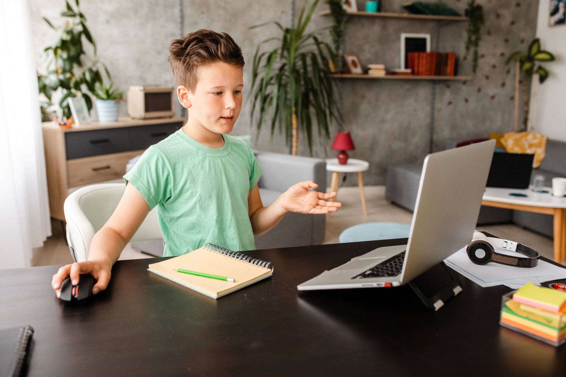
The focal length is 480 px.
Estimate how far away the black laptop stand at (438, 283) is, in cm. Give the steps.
Edges: (420, 300), (454, 274)
Real size across the view ≈ 8.5 cm
Size in pixels = √((454 − 420)² + (300 − 274)²) = 43 px
Depth = focal length × real size / size in pixels = 480 × 8.5 / 43 = 94.9 cm
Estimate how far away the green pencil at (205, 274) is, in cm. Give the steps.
Edges: (177, 270), (234, 280)
Real size across the view ≈ 11.8 cm
Size in pixels = √((234 − 177)² + (280 − 270)²) = 58 px
Depth = focal length × real size / size in pixels = 480 × 11.8 / 58 = 97.7 cm
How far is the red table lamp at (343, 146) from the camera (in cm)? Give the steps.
Edges: (343, 131), (343, 164)
Real size across the view ≈ 29.8 cm
Size in pixels = 164 − 131 = 33 px
Depth = focal length × real size / size in pixels = 480 × 29.8 / 33 = 433.5 cm
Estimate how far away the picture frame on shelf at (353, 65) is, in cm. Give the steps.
Edges: (349, 54), (357, 73)
Real size across the view ≈ 21.6 cm
Size in pixels = √((357 − 349)² + (73 − 54)²) = 21 px
Depth = focal length × real size / size in pixels = 480 × 21.6 / 21 = 493.7 cm
